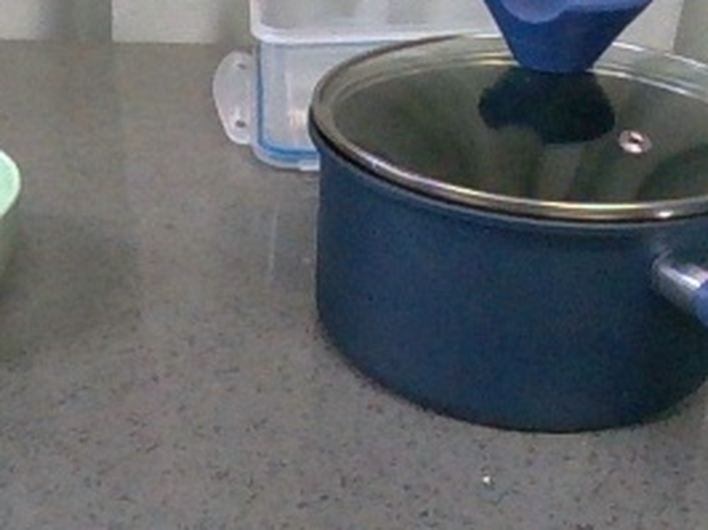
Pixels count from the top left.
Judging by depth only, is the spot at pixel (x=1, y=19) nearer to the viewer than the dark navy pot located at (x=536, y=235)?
No.
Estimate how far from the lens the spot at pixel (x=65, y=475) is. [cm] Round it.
I'd say 34 cm.
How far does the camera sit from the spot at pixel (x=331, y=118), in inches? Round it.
The spot at pixel (x=331, y=118) sits about 15 in away.
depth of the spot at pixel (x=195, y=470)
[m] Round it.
0.34 m from the camera.
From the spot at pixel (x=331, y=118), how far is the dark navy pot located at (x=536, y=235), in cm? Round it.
Around 9 cm, point to point.
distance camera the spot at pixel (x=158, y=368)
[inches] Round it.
About 15 in from the camera.
